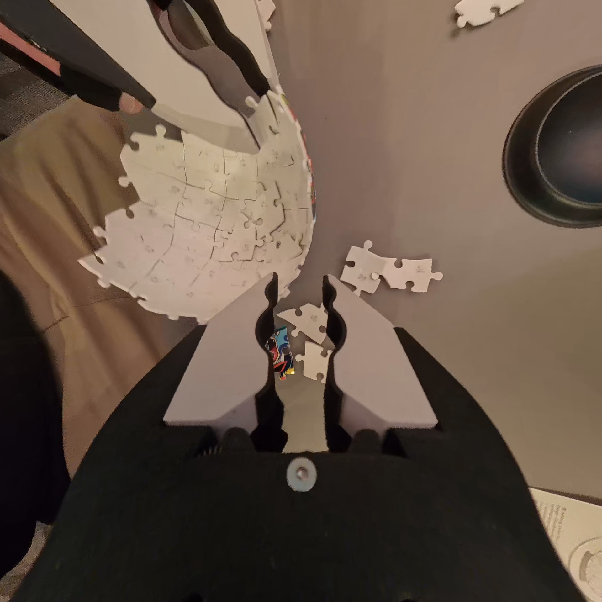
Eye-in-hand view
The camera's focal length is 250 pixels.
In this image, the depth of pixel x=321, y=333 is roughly 19 centimetres.
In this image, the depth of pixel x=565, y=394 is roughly 17 centimetres.
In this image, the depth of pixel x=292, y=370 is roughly 20 centimetres.
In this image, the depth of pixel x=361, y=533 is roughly 4 centimetres.
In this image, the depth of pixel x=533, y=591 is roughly 4 centimetres.
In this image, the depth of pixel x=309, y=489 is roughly 5 centimetres.
